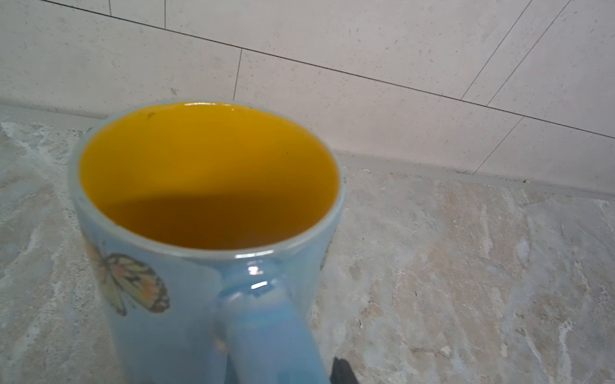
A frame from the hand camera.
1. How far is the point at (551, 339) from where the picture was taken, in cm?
26.5
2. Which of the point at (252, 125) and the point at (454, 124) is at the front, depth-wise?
point at (252, 125)
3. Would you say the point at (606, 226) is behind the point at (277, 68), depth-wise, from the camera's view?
Yes
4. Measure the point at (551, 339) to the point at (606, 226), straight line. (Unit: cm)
25.6
